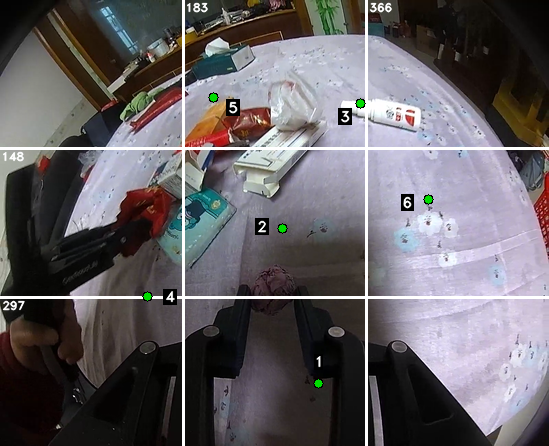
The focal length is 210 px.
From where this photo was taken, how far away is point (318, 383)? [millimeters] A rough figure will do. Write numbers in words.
one hundred nineteen millimetres
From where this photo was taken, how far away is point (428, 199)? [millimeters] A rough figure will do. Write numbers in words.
one hundred forty-eight millimetres
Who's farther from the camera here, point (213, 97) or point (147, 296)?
point (213, 97)
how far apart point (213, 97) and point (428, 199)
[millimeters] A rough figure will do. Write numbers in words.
four hundred six millimetres
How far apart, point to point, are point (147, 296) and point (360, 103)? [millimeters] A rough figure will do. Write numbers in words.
three hundred twenty-five millimetres
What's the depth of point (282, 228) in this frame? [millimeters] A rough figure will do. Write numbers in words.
one hundred seventy-nine millimetres
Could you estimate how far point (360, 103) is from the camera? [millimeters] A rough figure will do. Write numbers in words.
one hundred ninety-four millimetres
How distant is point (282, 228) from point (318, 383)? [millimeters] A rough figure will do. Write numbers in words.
one hundred twenty-seven millimetres
